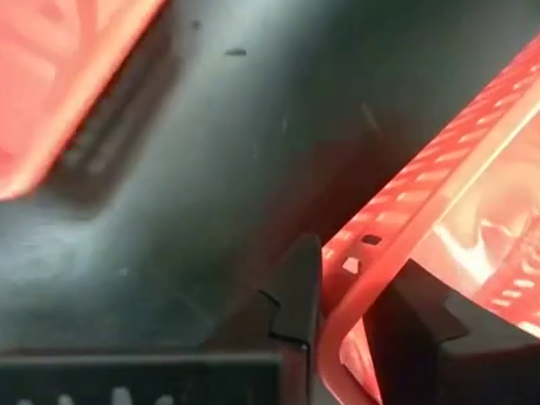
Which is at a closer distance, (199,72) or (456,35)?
(199,72)

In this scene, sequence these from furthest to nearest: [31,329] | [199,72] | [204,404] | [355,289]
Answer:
1. [199,72]
2. [31,329]
3. [355,289]
4. [204,404]

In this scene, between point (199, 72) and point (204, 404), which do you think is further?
point (199, 72)

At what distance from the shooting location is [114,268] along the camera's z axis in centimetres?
14.5

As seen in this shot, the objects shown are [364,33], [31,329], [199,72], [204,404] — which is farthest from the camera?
[364,33]

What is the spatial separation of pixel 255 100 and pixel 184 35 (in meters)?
0.034

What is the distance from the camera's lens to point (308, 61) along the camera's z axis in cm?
17.1

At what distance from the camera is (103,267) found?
0.144 meters

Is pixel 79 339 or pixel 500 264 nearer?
pixel 79 339

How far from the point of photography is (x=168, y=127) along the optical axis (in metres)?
0.154

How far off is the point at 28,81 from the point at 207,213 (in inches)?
2.74

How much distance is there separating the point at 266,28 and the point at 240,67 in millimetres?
20

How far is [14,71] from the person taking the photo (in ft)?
0.463

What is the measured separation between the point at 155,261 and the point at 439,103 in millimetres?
135

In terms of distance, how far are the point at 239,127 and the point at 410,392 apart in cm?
11.2

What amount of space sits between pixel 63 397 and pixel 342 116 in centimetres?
15.2

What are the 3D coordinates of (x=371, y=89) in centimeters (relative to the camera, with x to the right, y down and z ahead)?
(4.2, -4.7, 17.7)

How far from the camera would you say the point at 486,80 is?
194 mm

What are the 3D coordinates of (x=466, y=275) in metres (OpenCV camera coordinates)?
(0.076, 0.028, 0.164)

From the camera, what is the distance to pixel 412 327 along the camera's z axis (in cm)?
7.0

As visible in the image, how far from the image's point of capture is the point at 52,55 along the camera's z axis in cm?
14.4

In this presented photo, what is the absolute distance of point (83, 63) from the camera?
0.147 m

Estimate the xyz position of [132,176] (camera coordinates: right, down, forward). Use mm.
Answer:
(-45, -9, 149)
